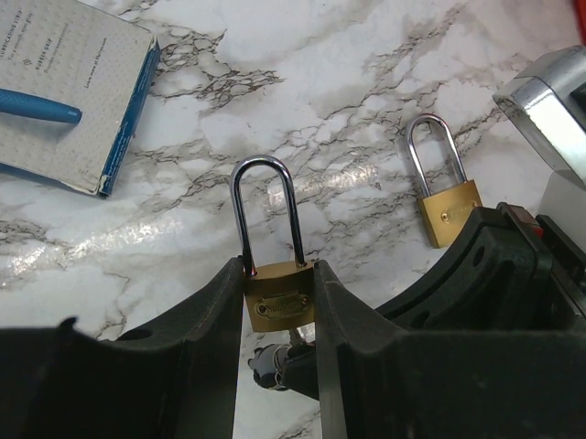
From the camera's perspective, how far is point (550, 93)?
0.106 metres

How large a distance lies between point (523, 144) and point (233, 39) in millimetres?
288

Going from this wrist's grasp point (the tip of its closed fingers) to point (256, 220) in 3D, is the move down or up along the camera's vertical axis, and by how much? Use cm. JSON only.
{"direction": "up", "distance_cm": 2.1}

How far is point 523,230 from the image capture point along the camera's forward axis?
0.414 feet

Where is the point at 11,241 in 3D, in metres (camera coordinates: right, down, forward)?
(-0.189, 0.012, 0.235)

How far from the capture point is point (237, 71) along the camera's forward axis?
0.280m

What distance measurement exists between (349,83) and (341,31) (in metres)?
0.046

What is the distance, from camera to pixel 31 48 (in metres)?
0.215

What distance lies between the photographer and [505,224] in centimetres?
13.5

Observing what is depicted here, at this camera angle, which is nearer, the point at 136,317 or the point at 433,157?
the point at 136,317

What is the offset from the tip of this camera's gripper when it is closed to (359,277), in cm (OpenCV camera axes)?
(5.9, 2.6, 14.7)

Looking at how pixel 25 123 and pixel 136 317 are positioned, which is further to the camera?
pixel 136 317

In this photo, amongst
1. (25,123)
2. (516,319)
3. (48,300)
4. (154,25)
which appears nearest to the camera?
(516,319)

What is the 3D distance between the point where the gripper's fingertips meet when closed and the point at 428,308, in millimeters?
61

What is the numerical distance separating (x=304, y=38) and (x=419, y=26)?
0.113 m

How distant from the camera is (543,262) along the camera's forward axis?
0.359 feet

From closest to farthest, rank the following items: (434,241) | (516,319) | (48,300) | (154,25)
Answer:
1. (516,319)
2. (48,300)
3. (154,25)
4. (434,241)

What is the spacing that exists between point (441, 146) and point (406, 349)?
0.325 m

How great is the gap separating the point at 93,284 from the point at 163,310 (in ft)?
0.164

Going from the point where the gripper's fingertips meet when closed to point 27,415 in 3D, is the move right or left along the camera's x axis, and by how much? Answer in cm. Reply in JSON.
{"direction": "left", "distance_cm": 1.6}

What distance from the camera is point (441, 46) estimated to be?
330 mm

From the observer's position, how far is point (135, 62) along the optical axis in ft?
0.755

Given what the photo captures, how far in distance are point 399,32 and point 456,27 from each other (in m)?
0.062

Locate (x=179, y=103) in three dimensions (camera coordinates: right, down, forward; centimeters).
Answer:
(-8.7, -9.0, 26.8)

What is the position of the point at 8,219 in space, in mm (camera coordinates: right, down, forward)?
(-191, -3, 235)

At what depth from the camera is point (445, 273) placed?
146 millimetres

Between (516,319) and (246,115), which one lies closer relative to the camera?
(516,319)
